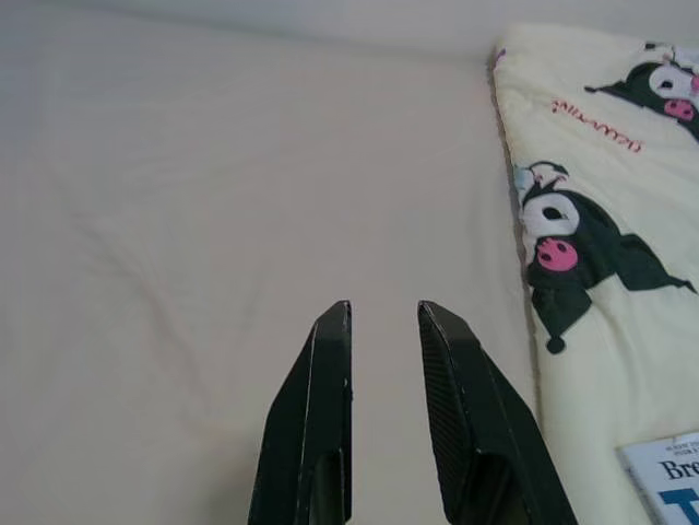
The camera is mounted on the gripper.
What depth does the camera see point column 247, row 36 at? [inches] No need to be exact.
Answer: 33 in
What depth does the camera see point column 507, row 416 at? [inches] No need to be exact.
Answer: 3 in
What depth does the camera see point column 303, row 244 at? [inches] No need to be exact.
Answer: 20 in
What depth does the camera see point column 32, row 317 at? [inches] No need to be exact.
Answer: 16 in
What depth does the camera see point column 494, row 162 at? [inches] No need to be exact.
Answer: 25 in
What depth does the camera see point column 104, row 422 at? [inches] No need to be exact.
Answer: 14 in
